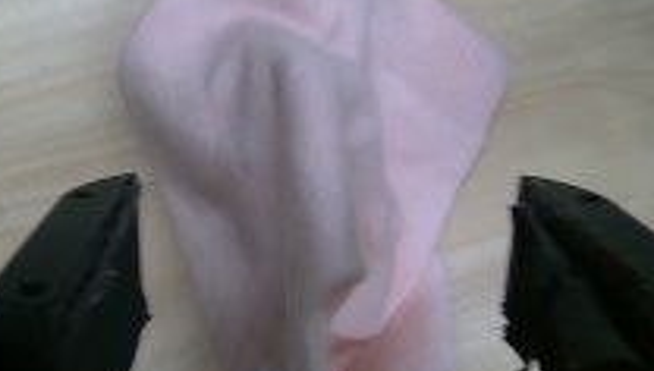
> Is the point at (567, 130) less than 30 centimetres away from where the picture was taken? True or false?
true
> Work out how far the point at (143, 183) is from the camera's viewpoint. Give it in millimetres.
The point at (143, 183) sits about 151 millimetres away.
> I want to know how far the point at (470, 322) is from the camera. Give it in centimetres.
The camera is 16.1 centimetres from the point at (470, 322).
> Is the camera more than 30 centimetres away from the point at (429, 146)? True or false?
false
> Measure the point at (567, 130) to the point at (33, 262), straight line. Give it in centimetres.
12.6 centimetres
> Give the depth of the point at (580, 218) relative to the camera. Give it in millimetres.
I'd estimate 89 millimetres.
